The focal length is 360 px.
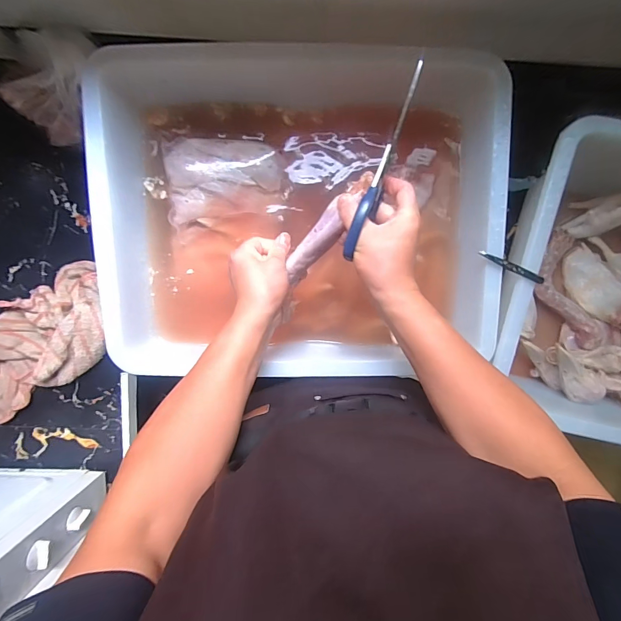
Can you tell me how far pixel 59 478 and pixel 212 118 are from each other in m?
0.602

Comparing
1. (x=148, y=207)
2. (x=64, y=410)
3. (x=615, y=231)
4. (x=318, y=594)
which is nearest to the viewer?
(x=318, y=594)

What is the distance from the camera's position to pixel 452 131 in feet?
1.642

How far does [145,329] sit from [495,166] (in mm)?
500

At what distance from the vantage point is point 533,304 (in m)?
0.532

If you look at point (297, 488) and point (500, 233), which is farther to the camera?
point (500, 233)

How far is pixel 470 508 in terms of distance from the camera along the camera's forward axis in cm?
19.4

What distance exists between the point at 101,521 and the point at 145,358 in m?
0.247

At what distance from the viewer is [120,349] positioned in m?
0.471

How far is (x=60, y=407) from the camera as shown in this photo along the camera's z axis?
2.075ft

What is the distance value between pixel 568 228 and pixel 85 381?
81.6 centimetres

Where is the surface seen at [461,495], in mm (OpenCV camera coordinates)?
(93, 113, 203)

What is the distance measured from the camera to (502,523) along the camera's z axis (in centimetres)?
18.1

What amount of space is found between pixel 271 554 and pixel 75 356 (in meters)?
0.526

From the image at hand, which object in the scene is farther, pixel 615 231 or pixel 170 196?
pixel 615 231

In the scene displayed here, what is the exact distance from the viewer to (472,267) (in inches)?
18.76

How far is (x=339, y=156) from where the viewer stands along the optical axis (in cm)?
51.0

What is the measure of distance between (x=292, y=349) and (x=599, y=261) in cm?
49.4

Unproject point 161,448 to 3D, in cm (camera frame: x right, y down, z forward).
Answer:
(-13.2, 12.6, 32.7)

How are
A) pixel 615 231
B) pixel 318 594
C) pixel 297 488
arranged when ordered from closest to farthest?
pixel 318 594
pixel 297 488
pixel 615 231

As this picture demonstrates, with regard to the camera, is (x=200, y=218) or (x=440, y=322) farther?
(x=200, y=218)

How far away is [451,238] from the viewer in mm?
509

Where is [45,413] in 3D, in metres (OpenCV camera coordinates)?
(-0.444, 0.179, 0.637)
